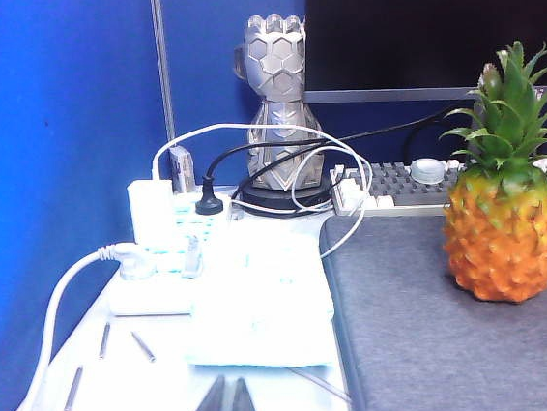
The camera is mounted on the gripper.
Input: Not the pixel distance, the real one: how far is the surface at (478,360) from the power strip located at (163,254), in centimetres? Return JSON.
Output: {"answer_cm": 31.1}
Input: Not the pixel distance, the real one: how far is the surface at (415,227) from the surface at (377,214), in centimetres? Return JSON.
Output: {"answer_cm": 5.8}
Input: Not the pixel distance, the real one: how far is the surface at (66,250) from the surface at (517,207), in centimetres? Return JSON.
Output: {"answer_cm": 39.3}
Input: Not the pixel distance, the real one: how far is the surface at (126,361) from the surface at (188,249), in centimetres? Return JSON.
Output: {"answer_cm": 12.3}
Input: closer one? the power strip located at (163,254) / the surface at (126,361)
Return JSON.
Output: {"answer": "surface at (126,361)"}
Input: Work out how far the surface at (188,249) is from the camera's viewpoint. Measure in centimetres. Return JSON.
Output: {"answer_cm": 44.9}
